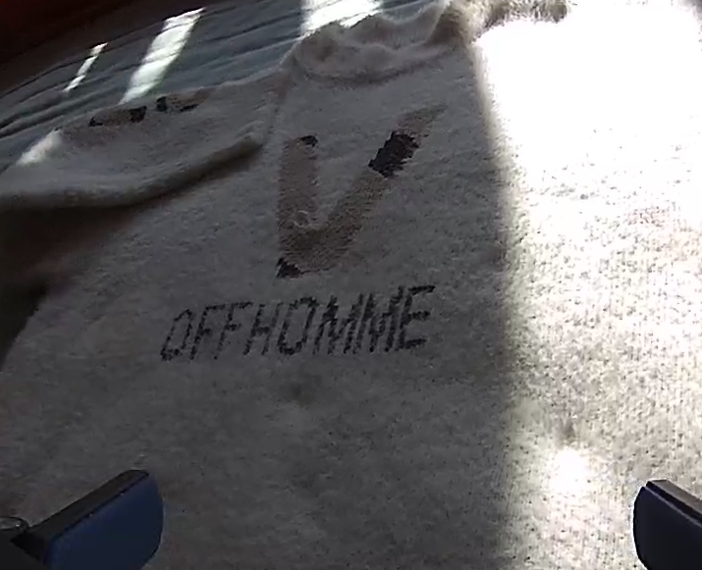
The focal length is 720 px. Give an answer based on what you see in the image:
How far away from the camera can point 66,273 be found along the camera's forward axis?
48.4 centimetres

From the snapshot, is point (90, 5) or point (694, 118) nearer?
point (694, 118)

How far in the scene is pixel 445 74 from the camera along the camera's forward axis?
0.45 m

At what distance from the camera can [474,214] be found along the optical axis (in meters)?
0.35

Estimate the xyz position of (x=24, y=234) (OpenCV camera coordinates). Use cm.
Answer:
(-24.7, -3.9, 51.4)

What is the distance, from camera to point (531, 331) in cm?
29.5

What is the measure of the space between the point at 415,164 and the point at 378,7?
263mm

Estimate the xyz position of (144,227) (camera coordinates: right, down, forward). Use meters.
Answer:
(-0.139, -0.039, 0.479)

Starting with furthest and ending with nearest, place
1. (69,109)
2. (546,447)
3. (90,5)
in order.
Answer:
(90,5)
(69,109)
(546,447)

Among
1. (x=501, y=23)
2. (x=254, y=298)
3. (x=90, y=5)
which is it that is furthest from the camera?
(x=90, y=5)

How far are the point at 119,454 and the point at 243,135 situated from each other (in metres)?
0.23

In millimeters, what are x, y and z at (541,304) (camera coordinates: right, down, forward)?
(80, 8, 301)

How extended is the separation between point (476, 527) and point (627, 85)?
0.798 ft

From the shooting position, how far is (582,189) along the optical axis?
330 millimetres

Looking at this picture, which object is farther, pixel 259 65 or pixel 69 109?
pixel 69 109

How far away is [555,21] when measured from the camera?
1.457 ft

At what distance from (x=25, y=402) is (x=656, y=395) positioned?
0.35 meters

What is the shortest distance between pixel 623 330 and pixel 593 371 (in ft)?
0.07

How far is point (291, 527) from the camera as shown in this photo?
0.933 feet

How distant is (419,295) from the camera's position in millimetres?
334

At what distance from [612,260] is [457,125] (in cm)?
14.1

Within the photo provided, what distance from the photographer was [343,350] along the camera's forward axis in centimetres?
33.4

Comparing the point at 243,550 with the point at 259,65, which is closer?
the point at 243,550
